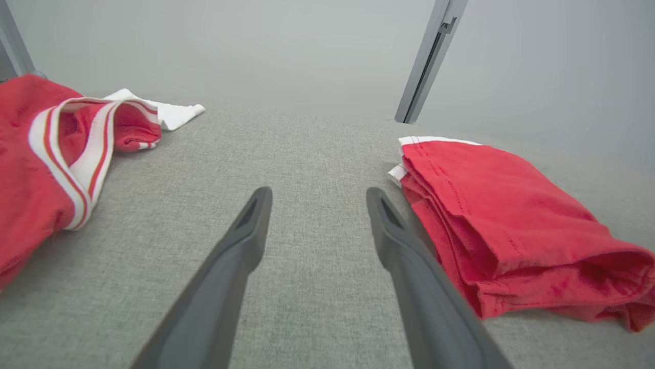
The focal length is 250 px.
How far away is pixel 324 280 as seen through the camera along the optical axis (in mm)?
162

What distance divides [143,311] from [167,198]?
88 millimetres

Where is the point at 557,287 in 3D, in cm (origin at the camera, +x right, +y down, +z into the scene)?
(13.7, 6.5, 14.2)

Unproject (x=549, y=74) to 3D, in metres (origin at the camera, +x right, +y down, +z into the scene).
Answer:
(0.564, -0.263, 0.608)

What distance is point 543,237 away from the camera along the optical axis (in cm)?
14.2

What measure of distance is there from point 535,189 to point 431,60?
1.745ft

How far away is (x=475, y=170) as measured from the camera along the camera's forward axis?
20.1 cm

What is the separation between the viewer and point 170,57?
1.975 feet

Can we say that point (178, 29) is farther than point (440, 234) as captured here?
Yes

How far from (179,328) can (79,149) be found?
0.24 metres

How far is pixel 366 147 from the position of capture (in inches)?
11.70

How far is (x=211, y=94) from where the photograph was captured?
2.149 feet

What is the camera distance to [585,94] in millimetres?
631

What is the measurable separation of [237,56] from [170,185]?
1.642ft

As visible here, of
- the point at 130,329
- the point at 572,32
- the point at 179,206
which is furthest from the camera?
the point at 572,32

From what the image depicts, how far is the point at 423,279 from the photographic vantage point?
0.07 m

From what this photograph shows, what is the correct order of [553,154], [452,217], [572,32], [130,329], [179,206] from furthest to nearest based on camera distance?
[572,32] → [553,154] → [179,206] → [452,217] → [130,329]

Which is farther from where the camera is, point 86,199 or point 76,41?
point 76,41

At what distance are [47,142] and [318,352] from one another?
0.760 ft

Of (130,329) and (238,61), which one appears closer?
(130,329)

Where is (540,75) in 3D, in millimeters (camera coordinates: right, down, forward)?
(540, -260, 610)

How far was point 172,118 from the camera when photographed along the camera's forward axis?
28.4 centimetres

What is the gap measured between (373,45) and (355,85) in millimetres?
101
